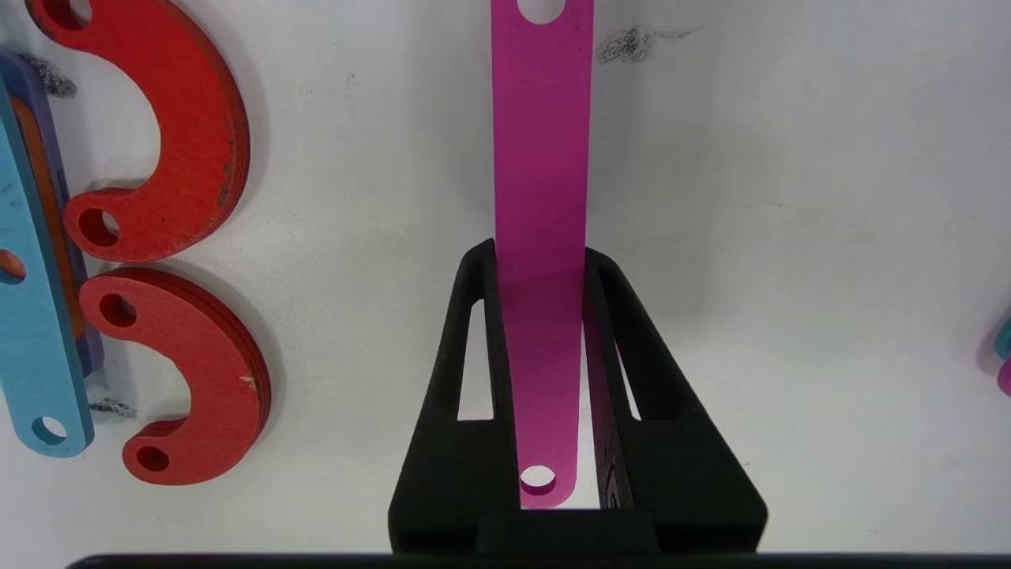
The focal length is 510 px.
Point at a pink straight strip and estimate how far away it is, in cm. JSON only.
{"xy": [542, 52], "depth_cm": 9.3}
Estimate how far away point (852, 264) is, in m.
0.14
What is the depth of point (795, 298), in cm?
14.0
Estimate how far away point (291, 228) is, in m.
0.13
